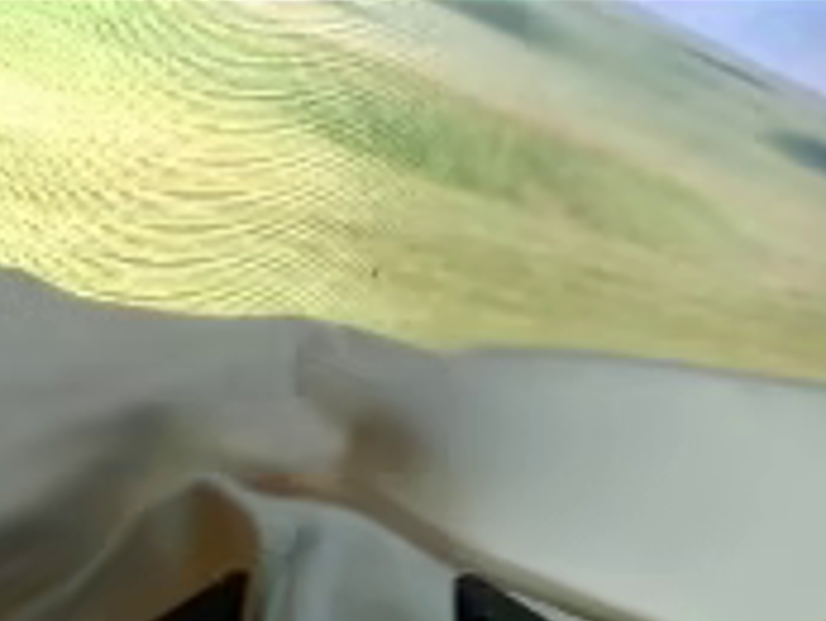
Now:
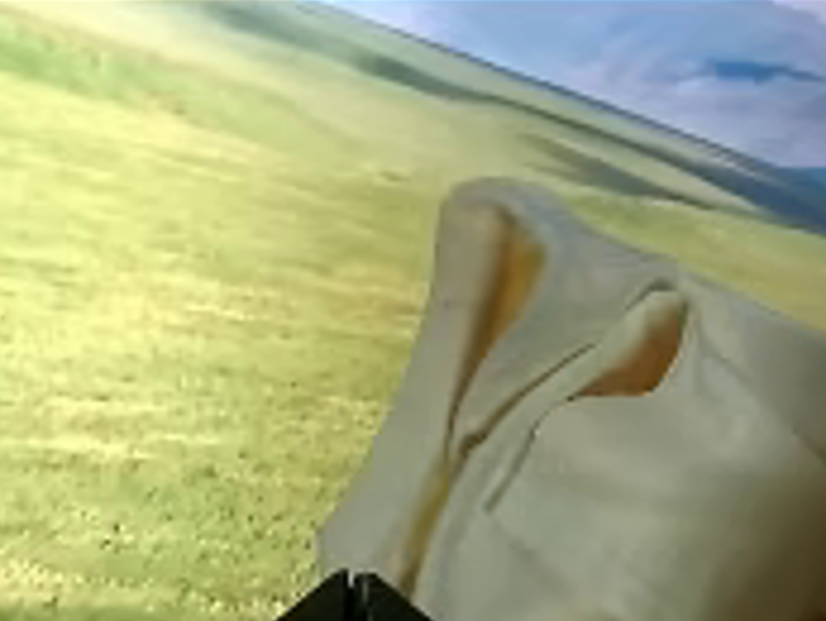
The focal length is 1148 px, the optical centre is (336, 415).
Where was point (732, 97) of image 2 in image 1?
out of view
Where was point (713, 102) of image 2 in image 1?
out of view
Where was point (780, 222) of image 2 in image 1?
out of view
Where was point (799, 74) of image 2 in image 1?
out of view
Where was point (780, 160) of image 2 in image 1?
out of view
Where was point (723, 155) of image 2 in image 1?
out of view
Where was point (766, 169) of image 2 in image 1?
out of view
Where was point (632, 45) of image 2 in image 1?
out of view
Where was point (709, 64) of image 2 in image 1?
out of view
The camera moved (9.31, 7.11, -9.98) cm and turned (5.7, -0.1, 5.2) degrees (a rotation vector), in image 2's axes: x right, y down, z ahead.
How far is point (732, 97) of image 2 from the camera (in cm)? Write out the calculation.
Match in image 1: out of view, so can't triangulate
Depth by eye ≈ 47.8 cm
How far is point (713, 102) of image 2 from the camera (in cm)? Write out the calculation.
Match in image 1: out of view, so can't triangulate
Depth by eye ≈ 47.3 cm
